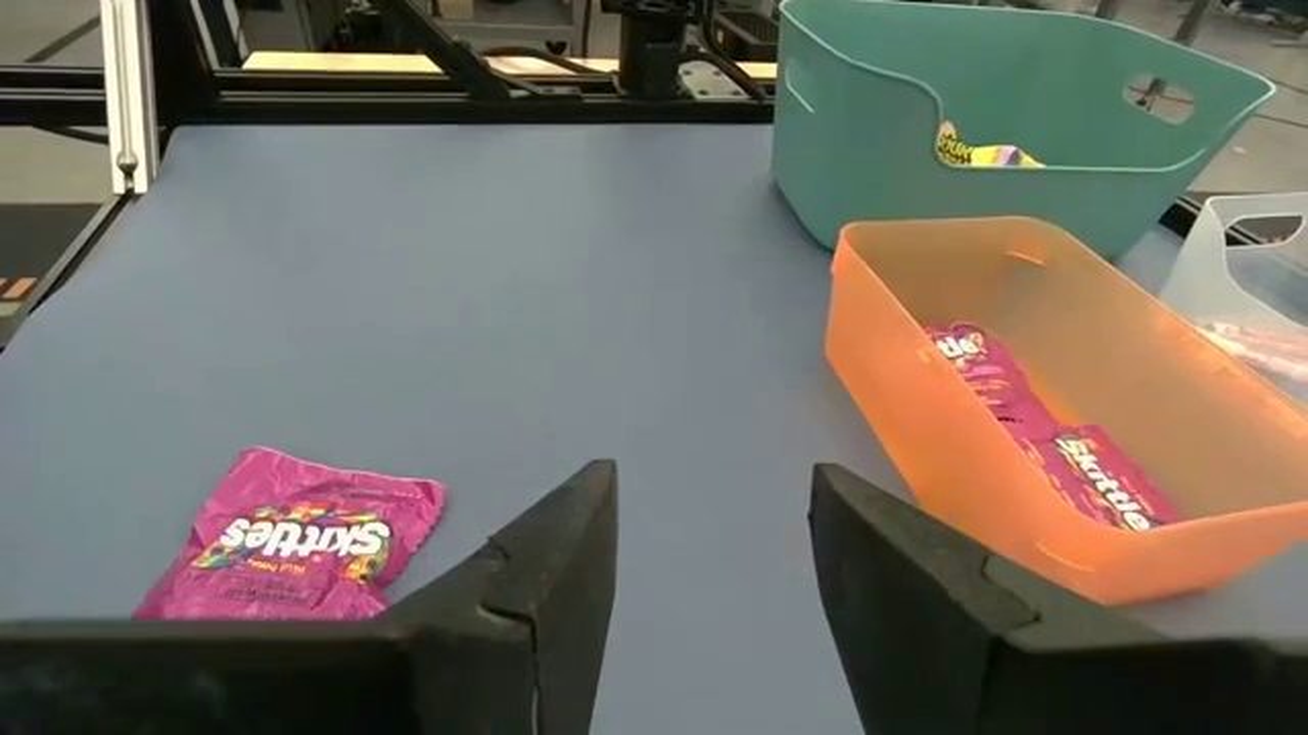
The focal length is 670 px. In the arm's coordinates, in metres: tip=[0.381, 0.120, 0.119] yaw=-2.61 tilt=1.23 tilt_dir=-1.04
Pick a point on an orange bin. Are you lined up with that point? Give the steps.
Orange bin: at (1129, 374)
Spot straight below the gripper: below the picture
Offset right in the picture ≈ 0.204 m
Offset up in the picture ≈ 0.157 m
Picture right, in the arm's axes = (cos(yaw), sin(yaw)) = (cos(-2.61), sin(-2.61)) = (-0.862, -0.507)
Picture up, in the arm's axes = (-sin(yaw), cos(yaw)) = (0.507, -0.862)
Move = offset right × picture right + offset up × picture up = 0.204 × (-0.862, -0.507) + 0.157 × (0.507, -0.862) = (-0.096, -0.239) m
Target = tip + move = (0.381, 0.120) + (-0.096, -0.239) = (0.285, -0.119) m
Distance to move = √((-0.096)² + (-0.239)²) = 0.258 m
Lined up (within 0.02 m)? 0.258 ≥ 0.02, so no
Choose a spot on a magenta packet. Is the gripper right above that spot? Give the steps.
Magenta packet: at (311, 531)
Spot straight below the gripper: below the picture
Offset right in the picture ≈ -0.132 m
Offset up in the picture ≈ 0.071 m
Picture right, in the arm's axes = (cos(yaw), sin(yaw)) = (cos(-2.61), sin(-2.61)) = (-0.862, -0.507)
Picture up, in the arm's axes = (-sin(yaw), cos(yaw)) = (0.507, -0.862)
Move = offset right × picture right + offset up × picture up = -0.132 × (-0.862, -0.507) + 0.071 × (0.507, -0.862) = (0.150, 0.006) m
Target = tip + move = (0.381, 0.120) + (0.150, 0.006) = (0.531, 0.126) m
Distance to move = √(0.150² + 0.006²) = 0.150 m
Lined up (within 0.02 m)? 0.150 ≥ 0.02, so no
